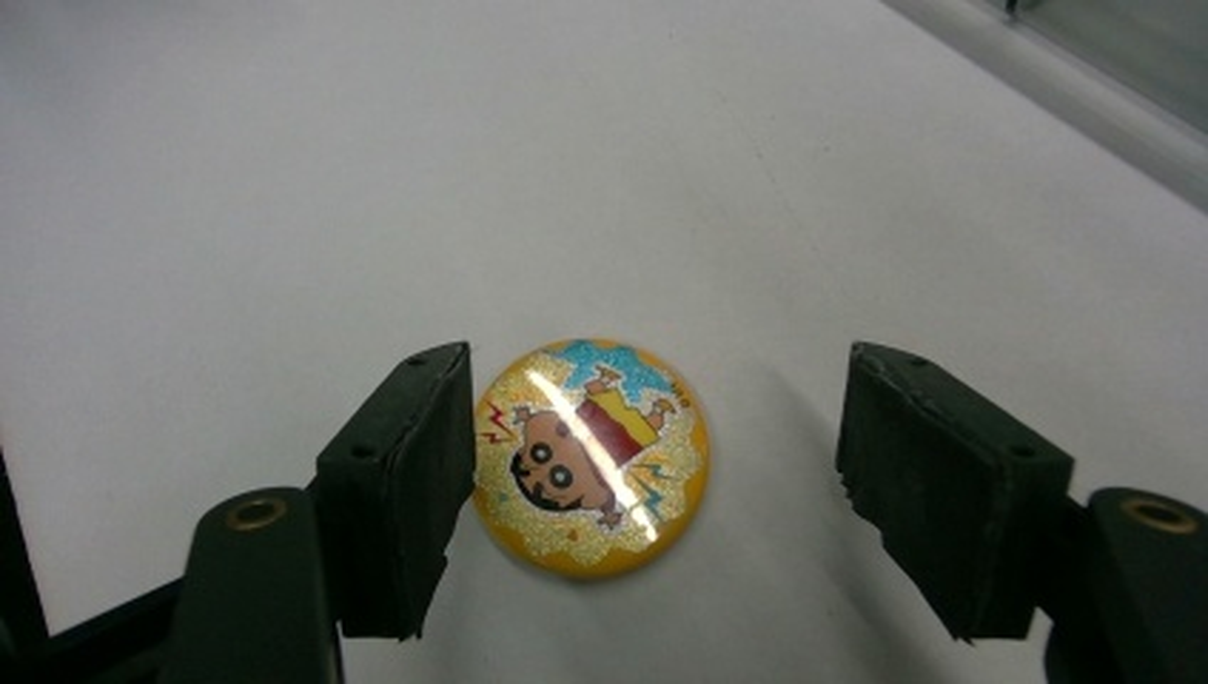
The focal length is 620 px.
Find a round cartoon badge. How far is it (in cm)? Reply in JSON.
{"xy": [588, 420], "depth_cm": 11.4}
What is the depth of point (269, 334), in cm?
13.1
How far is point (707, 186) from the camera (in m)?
0.142
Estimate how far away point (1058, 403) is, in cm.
11.6
